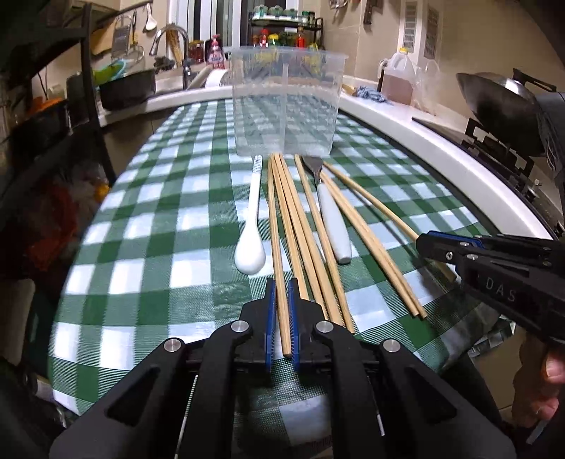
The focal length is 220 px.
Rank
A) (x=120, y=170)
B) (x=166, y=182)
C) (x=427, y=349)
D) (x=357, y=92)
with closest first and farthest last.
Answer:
1. (x=427, y=349)
2. (x=166, y=182)
3. (x=357, y=92)
4. (x=120, y=170)

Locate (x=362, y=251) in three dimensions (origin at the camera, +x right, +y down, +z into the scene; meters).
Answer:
(0.065, 0.018, 0.171)

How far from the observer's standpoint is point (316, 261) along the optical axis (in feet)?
0.50

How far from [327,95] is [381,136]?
21.8cm

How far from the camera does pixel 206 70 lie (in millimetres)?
700

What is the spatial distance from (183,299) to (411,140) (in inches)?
15.95

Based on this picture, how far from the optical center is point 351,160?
0.30 meters

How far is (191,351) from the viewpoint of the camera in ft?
0.21

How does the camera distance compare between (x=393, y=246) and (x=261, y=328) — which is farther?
(x=393, y=246)

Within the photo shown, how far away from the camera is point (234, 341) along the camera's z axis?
68 millimetres

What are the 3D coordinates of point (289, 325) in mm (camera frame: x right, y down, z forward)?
(4, 55, 115)

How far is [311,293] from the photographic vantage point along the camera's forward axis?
5.51 inches

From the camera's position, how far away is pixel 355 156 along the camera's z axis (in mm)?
310

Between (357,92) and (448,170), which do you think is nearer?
(448,170)

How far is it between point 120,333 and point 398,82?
3.239 feet

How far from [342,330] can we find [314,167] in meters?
0.21

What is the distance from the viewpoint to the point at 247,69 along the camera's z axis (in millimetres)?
207

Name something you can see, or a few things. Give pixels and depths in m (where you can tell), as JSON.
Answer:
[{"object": "checked bench", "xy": [159, 219], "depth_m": 0.186}, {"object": "clear tub", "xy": [286, 106]}, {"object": "spoon", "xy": [251, 226], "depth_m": 0.172}]
